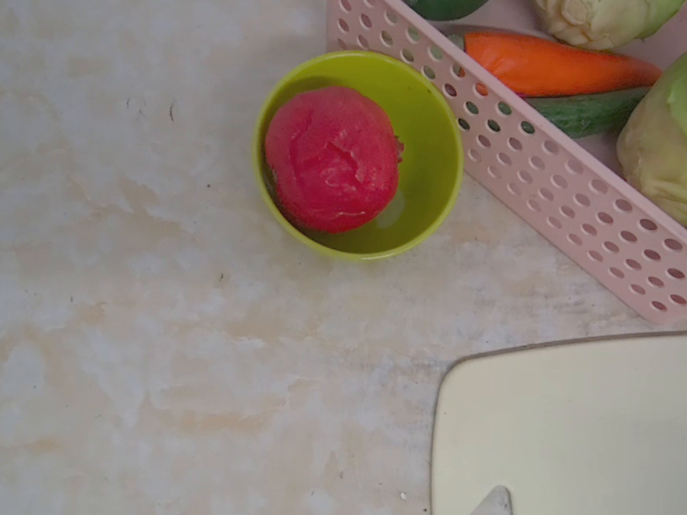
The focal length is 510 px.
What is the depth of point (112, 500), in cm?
27.3
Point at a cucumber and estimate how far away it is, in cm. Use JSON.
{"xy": [598, 112], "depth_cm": 30.8}
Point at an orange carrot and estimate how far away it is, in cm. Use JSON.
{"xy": [548, 68], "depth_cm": 30.3}
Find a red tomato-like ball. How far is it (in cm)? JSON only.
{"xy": [333, 150], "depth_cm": 24.6}
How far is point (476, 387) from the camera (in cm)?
29.5
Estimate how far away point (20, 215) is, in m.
0.300
